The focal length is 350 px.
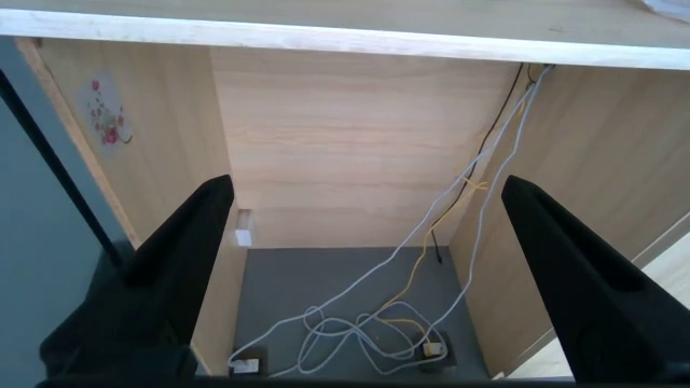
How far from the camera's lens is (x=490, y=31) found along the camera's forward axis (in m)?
0.32

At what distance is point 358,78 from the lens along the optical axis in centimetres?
88.1

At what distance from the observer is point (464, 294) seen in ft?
4.22

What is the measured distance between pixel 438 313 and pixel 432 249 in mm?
251

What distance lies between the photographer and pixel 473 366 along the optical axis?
1157 mm

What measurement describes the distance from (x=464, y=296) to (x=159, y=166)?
1.10 metres

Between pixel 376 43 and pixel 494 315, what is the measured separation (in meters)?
1.04

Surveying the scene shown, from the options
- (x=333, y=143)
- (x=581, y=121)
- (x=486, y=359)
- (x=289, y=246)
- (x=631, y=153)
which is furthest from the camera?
(x=289, y=246)

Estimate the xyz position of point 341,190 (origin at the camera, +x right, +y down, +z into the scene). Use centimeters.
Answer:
(-1.7, -4.3, 114.9)

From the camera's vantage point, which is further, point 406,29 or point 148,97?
point 148,97

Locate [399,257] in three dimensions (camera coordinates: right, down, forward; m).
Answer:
(0.200, 0.202, 1.358)

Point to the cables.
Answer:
[410,322]

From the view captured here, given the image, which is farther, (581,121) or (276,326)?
(276,326)

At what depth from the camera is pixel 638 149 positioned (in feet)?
2.14

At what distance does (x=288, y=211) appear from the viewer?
119.8 cm

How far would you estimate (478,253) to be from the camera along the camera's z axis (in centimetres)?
119.6

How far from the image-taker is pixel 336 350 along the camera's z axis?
3.751ft

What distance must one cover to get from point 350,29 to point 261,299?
3.548 ft
